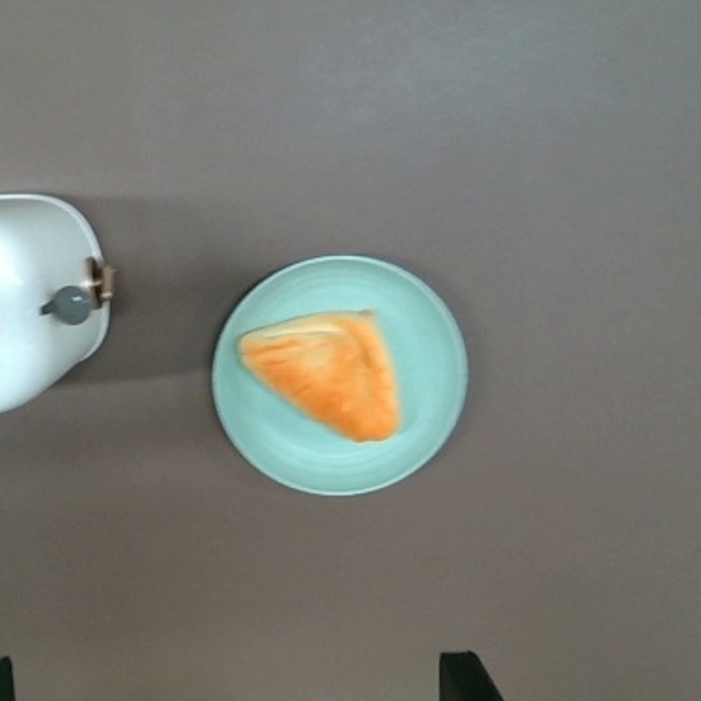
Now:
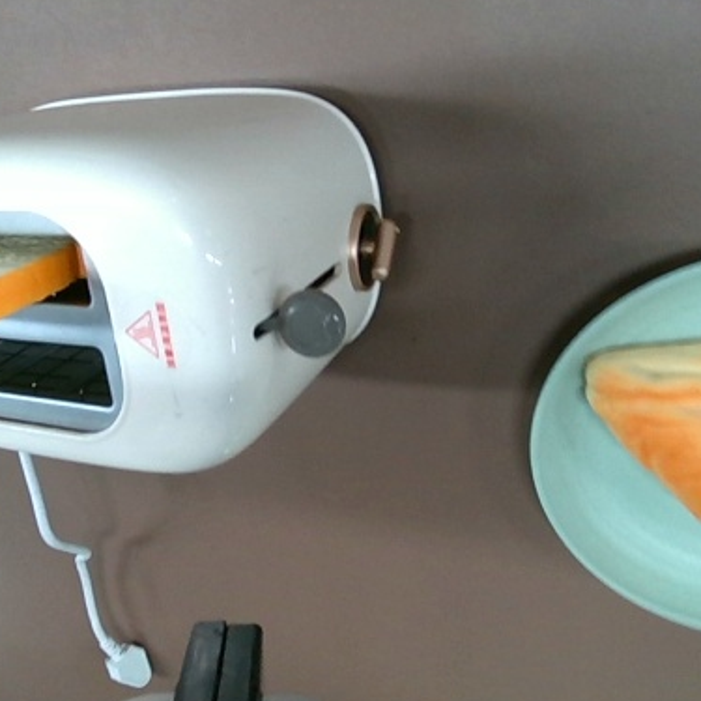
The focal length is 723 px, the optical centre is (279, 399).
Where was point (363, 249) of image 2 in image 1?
[95, 283]
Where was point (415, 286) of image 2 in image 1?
[129, 313]
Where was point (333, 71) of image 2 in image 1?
[60, 185]
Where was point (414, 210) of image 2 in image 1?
[121, 264]
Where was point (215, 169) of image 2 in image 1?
[6, 225]
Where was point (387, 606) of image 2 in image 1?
[148, 556]
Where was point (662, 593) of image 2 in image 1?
[312, 481]
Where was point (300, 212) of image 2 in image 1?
[55, 252]
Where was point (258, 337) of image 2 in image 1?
[44, 314]
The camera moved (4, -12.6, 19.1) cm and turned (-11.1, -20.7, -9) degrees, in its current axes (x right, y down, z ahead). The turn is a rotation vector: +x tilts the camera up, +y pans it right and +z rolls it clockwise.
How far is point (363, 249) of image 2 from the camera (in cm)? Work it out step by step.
Match in image 1: (95, 283)
Lens distortion: small
Without the rotation = (95, 283) rotated by (11.1, 20.7, 9) degrees = (390, 128)
Disparity in y = 128 − 249 = -121 px
Pixels from centre = 128 − 399 = -271 px
Depth = (focal length × move down − pixels from centre × move ahead) / disparity = (723 × (-12.6) − (-271) × 19.1) / (-121) = (-9109.8 − (-5176.1)) / (-121) = -3933.7 / (-121) = 32.5 cm
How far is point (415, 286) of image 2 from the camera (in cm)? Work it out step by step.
Match in image 1: (129, 313)
Lens distortion: small
Without the rotation = (129, 313) rotated by (11.1, 20.7, 9) degrees = (420, 163)
Disparity in y = 163 − 286 = -123 px
Pixels from centre = 163 − 399 = -236 px
Depth = (focal length × move down − pixels from centre × move ahead) / disparity = (723 × (-12.6) − (-236) × 19.1) / (-123) = (-9109.8 − (-4507.6)) / (-123) = -4602.2 / (-123) = 37.4 cm
